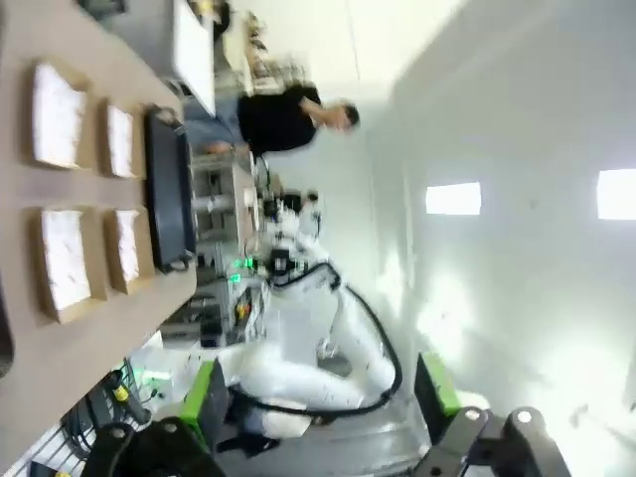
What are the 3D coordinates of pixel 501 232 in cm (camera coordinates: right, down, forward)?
(126.9, -7.7, 226.6)

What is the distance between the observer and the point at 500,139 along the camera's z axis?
84.62 inches

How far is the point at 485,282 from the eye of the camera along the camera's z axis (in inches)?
98.98

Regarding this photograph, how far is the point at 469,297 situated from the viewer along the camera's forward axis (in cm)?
276.1

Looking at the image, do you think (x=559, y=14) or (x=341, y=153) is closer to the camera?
(x=559, y=14)

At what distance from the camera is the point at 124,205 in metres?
0.609

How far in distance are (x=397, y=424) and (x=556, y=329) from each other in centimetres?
303.9

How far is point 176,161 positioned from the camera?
938 mm

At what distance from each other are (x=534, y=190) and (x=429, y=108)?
164.6 cm

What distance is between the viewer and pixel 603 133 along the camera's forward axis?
48.93 inches

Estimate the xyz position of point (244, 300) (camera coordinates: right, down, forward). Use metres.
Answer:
(-0.579, 0.458, 2.807)

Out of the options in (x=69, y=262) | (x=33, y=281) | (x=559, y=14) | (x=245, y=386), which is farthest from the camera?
(x=559, y=14)

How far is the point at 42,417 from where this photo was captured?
29.3 cm

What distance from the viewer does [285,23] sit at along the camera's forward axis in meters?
4.436

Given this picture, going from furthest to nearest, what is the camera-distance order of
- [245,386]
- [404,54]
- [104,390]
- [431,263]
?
[404,54]
[431,263]
[245,386]
[104,390]

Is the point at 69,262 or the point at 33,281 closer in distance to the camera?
the point at 33,281

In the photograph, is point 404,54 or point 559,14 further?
point 404,54

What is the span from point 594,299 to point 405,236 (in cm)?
277.7

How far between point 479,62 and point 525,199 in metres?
1.069

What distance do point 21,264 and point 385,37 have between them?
17.278 feet

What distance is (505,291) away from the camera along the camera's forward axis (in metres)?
2.254

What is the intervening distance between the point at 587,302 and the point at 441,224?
6.010ft

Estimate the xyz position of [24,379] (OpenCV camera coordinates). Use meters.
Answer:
(-0.324, 0.150, 0.281)
